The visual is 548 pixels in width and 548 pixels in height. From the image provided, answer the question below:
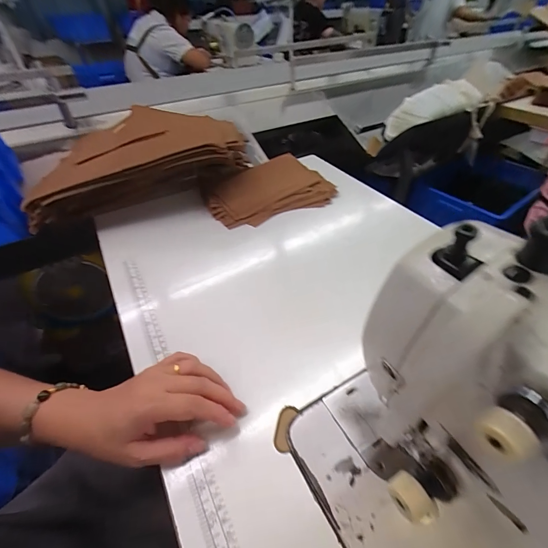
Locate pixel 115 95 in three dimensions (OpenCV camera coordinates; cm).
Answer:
(-48.5, -54.8, 89.6)

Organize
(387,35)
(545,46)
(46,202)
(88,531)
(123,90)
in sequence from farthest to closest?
(387,35) > (545,46) > (123,90) > (46,202) > (88,531)

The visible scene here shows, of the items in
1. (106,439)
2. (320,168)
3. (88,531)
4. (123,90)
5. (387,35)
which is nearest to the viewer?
(106,439)

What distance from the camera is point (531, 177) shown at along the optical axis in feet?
4.835

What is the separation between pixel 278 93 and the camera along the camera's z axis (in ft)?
3.450

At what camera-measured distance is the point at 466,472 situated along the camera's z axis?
14.7 cm

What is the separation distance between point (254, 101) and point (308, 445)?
1.017 m

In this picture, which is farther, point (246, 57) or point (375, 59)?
point (246, 57)

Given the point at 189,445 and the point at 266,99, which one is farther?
the point at 266,99

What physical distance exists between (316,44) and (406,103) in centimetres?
75.0

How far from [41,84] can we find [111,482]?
1.562 m

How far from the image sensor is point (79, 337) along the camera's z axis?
2.633 ft

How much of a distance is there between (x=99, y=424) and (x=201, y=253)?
345mm

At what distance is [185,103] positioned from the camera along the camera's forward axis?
3.060 ft

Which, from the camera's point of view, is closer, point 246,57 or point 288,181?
point 288,181

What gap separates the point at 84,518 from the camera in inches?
13.55

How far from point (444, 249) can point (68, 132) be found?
3.180ft

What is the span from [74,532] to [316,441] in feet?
0.998

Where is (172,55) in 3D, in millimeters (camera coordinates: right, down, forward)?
(-552, -1186, 1588)

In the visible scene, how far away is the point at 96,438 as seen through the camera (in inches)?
10.20

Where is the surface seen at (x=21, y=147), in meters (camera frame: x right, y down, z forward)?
(-0.626, -0.313, 0.725)

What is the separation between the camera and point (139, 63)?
167.8 cm

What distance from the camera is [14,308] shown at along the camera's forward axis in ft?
2.421
